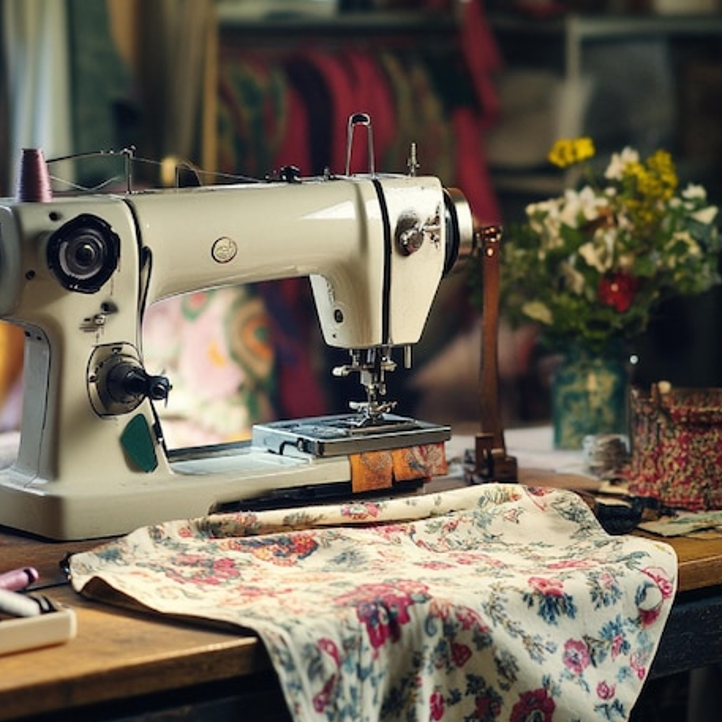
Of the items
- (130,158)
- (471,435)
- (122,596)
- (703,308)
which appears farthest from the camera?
(703,308)

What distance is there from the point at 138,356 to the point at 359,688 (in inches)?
23.5

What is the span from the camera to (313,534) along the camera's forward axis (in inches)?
82.3

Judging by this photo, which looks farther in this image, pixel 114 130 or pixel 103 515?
pixel 114 130

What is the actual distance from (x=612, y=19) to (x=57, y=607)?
11.0 ft

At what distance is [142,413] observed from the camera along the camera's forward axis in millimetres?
2218

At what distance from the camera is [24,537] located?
219 centimetres

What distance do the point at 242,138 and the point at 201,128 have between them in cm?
11

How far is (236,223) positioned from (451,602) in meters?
0.62

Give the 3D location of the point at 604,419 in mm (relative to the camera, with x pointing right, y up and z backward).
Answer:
(364, -88, -2796)

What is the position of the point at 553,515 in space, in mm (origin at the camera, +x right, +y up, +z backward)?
(229, -184, -2213)

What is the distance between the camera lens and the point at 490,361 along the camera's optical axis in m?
2.58

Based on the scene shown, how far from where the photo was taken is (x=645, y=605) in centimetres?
201

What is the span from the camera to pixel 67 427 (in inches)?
85.3

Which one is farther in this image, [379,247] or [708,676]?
[708,676]

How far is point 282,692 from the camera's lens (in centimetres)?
179

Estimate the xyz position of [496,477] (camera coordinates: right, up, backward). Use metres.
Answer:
(0.18, -0.16, -2.54)

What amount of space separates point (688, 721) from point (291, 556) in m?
1.36

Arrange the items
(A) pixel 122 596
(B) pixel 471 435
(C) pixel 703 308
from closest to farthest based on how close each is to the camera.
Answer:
(A) pixel 122 596 < (B) pixel 471 435 < (C) pixel 703 308

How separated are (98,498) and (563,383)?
3.00ft

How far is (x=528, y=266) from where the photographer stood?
110 inches

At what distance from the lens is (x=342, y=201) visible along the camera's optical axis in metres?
2.34

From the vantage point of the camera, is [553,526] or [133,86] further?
[133,86]
